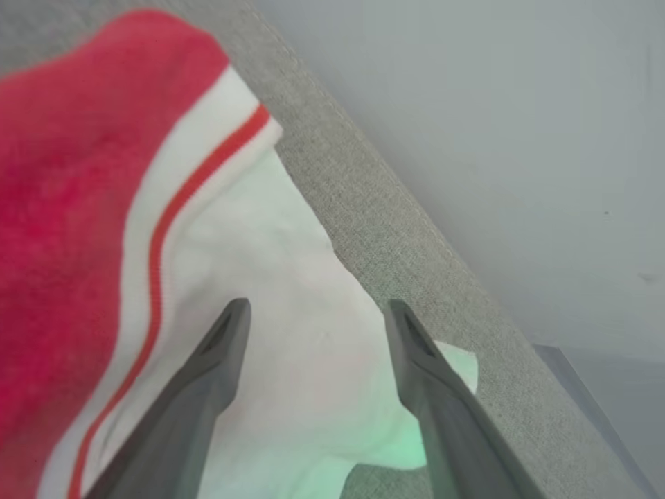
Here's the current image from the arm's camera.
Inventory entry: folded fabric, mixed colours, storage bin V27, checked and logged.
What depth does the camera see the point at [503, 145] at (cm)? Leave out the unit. 26.1
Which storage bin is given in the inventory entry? The storage bin given is V27.
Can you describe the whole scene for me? Two dark gripper fingers reach in from the bottom of the view over a crumpled piece of fabric, which is red on one side and white on the other, with a red stripe on a white band. The fabric lies on a grey, textured surface. A plain pale surface fills the upper right.
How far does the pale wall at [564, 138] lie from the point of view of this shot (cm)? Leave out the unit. 22.8
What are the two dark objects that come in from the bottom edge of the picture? Gripper fingers
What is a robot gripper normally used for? Grasping and holding objects
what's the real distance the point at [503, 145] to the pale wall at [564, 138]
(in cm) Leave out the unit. 4.1
